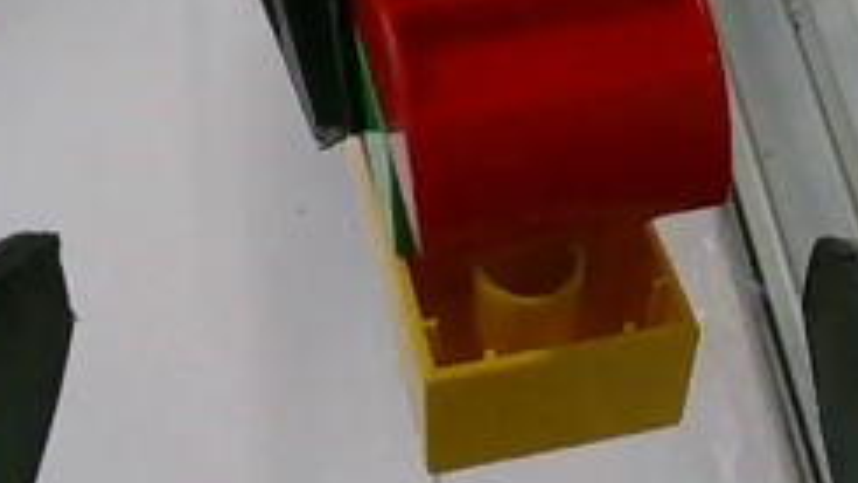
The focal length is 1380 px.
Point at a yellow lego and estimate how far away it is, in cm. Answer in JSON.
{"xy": [551, 330], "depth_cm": 15.4}
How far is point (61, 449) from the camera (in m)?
0.703
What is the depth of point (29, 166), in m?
0.821
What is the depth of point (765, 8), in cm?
51.8
